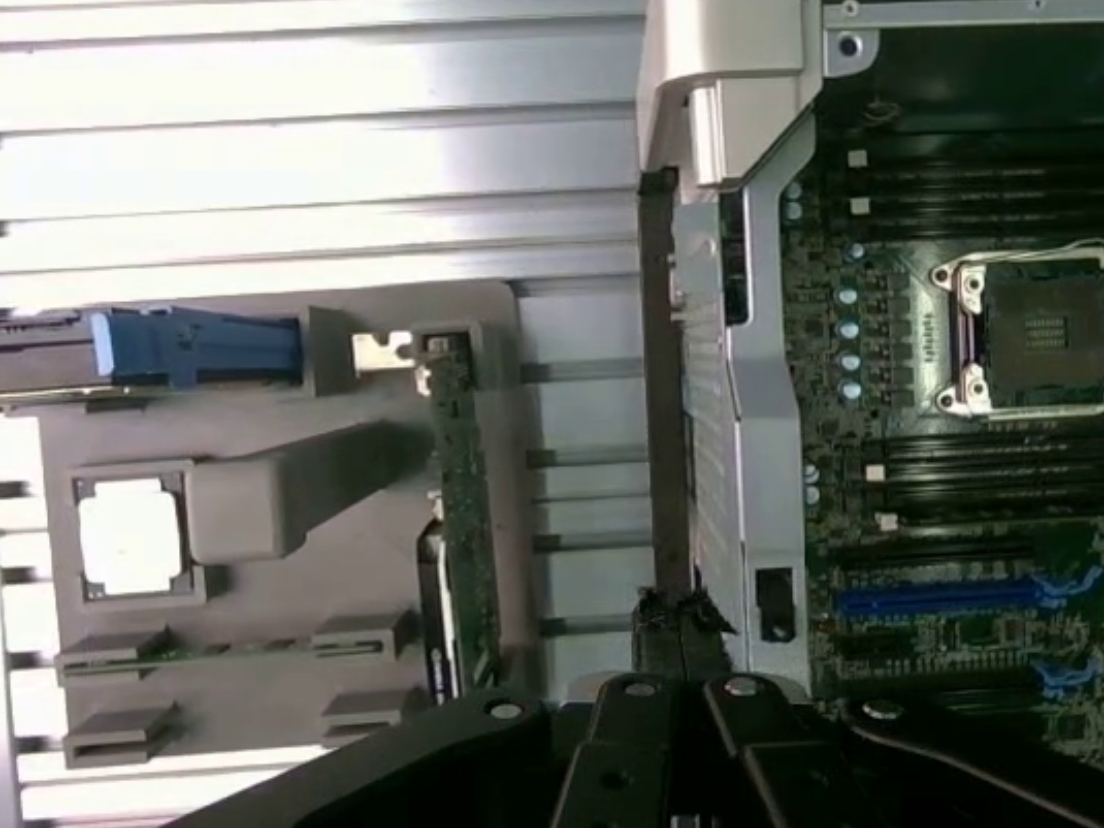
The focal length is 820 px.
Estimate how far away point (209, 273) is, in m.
0.374
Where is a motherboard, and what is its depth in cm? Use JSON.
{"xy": [1045, 325], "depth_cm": 36.3}
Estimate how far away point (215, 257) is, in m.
0.375
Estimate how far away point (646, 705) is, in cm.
10.3
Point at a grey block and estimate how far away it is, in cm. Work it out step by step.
Location: (124, 738)
Endpoints: (118, 712), (123, 765)
Apparent size = sqrt((123 - 118)**2 + (765 - 712)**2) = 53 px
Actual size ~ 2.3 cm
Distance from the camera = focal length * actual size / apparent size = 820 * 2.3 / 53 = 35.6 cm
